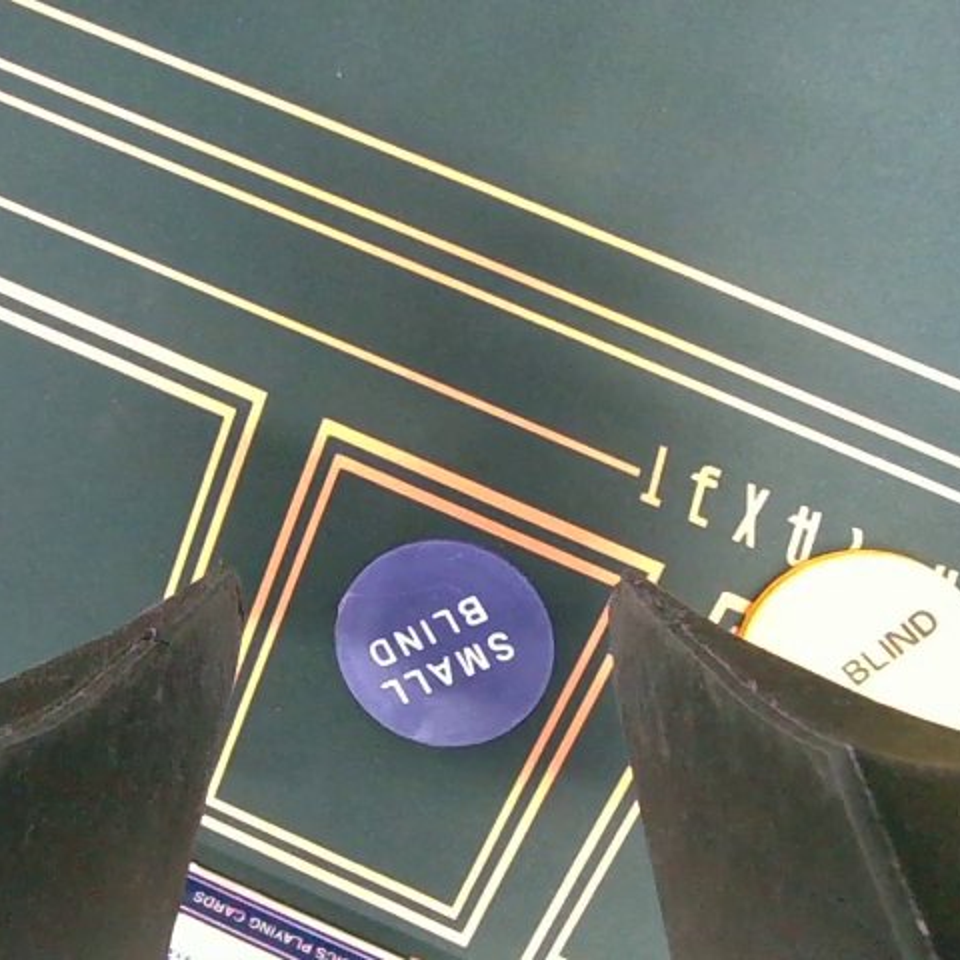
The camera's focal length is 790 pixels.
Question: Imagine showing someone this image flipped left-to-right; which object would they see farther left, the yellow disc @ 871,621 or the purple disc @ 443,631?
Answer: The yellow disc

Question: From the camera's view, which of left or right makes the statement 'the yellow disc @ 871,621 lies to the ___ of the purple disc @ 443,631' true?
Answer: Right

